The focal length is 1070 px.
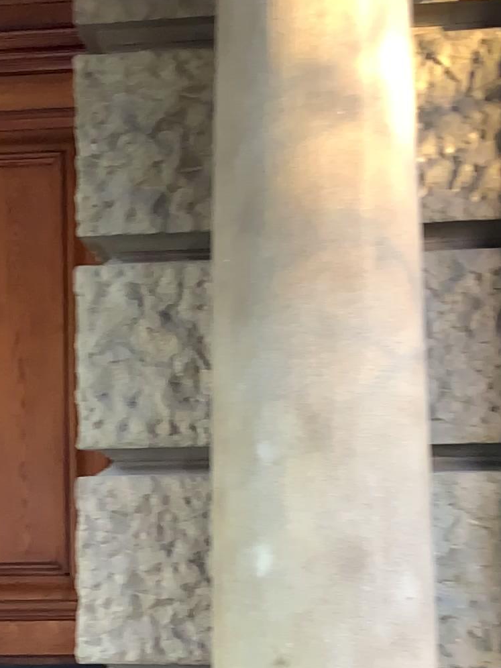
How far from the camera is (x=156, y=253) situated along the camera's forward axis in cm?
258

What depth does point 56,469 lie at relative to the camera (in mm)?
4148

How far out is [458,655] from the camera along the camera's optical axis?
7.89ft

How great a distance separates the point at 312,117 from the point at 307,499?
0.67m

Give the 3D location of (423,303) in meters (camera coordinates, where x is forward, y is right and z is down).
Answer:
(2.51, 0.40, -0.07)

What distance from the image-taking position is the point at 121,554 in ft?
8.07

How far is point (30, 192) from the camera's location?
432cm

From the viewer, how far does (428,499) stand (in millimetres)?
2439

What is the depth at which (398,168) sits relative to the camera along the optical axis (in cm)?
198

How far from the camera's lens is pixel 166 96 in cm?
263

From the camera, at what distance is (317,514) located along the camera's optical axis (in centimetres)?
181

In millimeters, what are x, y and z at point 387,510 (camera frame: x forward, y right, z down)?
(1845, 238, 303)

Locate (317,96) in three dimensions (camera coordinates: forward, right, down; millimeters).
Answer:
(1931, 116, -413)
